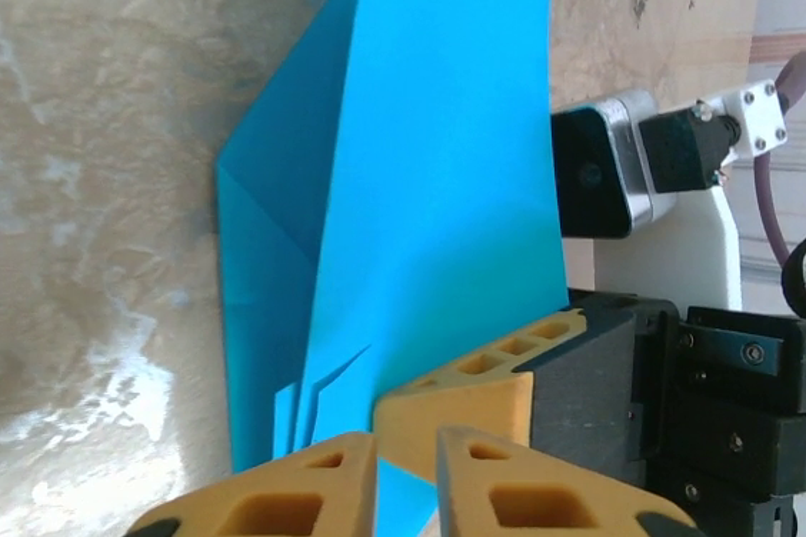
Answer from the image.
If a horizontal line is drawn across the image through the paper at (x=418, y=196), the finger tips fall below it.
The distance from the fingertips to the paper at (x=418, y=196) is 6 centimeters.
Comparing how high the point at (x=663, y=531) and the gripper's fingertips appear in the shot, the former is lower.
